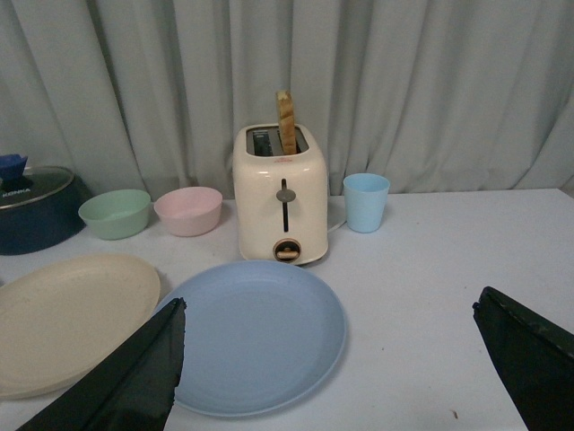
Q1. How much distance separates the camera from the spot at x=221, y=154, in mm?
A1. approx. 660mm

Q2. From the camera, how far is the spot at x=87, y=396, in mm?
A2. approx. 65mm

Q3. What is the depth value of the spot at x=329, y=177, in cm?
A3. approx. 70.6cm

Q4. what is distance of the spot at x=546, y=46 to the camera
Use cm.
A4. approx. 58.5cm

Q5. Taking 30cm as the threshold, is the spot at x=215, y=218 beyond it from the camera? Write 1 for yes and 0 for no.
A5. 1

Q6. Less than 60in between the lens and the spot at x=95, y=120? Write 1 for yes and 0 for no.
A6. 1

